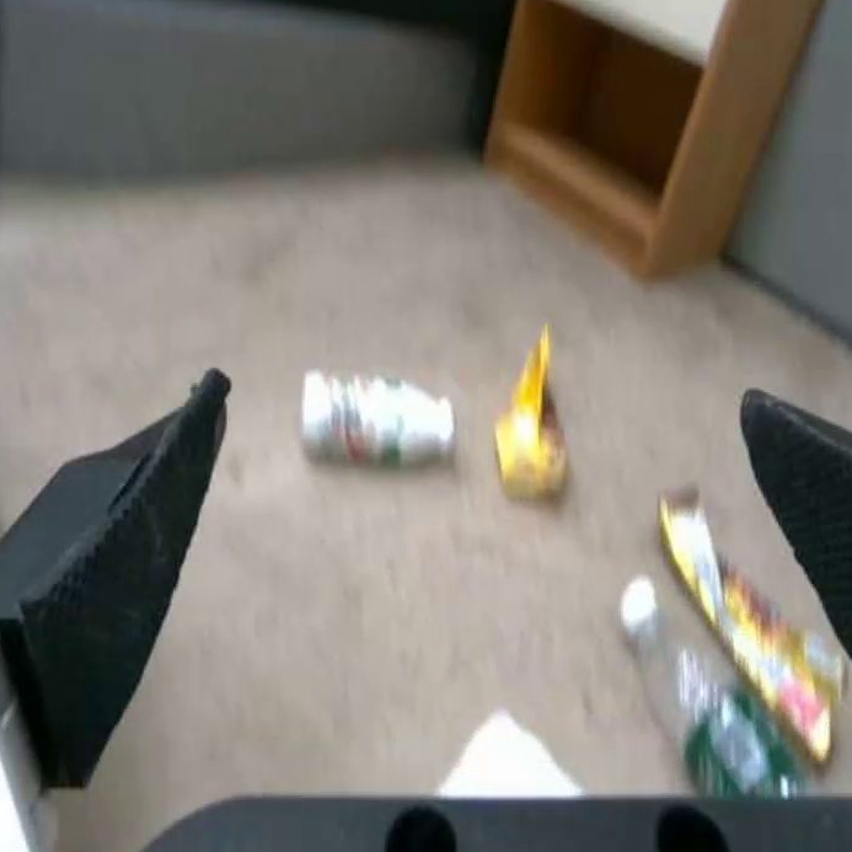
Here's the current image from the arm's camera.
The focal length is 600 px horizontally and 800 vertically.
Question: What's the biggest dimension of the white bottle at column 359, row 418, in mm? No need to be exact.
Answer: ~133 millimeters.

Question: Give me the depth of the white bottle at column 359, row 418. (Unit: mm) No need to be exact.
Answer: ~507 millimeters.

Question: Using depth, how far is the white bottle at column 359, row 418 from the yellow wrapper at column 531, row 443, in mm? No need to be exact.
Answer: ~167 millimeters.

